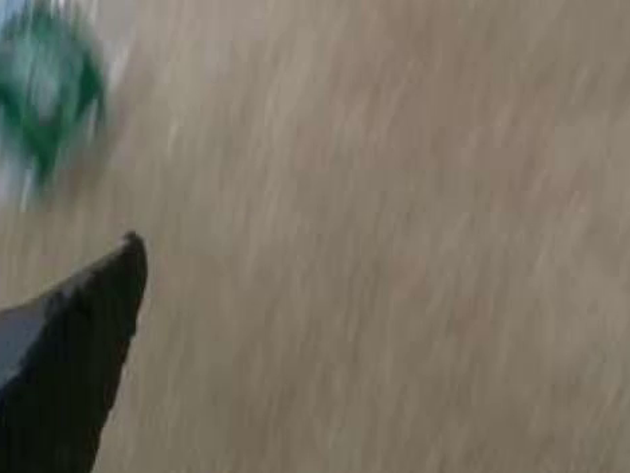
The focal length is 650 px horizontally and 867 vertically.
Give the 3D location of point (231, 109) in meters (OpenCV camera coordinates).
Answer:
(-0.043, -0.049, 0.345)

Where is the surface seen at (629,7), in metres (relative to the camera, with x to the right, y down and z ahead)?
(0.190, -0.104, 0.382)

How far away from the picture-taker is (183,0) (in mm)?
369

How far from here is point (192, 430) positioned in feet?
0.940

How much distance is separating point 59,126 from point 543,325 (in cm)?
24.5

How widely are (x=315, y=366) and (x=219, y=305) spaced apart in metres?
0.050

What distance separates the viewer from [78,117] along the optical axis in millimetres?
328

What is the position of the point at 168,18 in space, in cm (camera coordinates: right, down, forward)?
(-7.9, -8.9, 36.4)

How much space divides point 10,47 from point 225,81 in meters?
0.102

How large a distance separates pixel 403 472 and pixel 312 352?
58mm

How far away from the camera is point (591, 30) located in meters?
0.374

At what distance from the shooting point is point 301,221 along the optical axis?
1.063 ft

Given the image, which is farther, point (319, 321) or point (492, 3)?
point (492, 3)

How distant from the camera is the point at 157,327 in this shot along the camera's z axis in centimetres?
30.3

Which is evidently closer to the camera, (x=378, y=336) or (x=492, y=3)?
(x=378, y=336)

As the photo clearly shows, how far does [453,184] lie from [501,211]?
2.7 cm

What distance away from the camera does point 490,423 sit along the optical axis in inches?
11.45

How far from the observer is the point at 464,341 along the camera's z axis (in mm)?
305

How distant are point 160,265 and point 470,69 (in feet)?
0.608

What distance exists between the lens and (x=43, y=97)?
1.017ft
